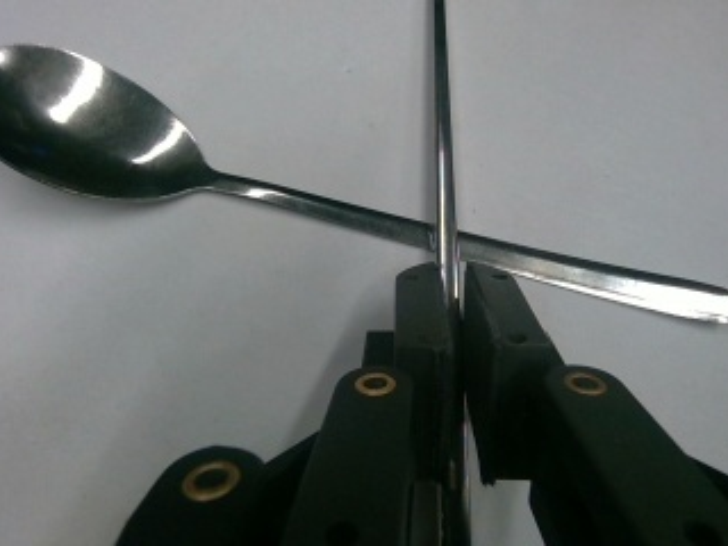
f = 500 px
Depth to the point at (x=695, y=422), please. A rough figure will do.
approx. 0.10 m
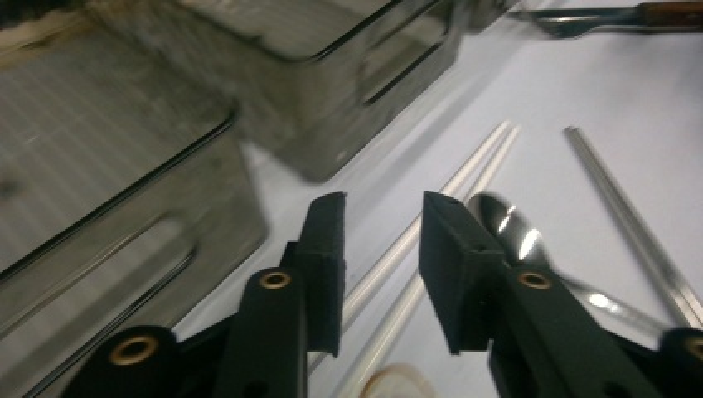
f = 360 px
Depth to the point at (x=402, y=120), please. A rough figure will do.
approx. 0.22 m
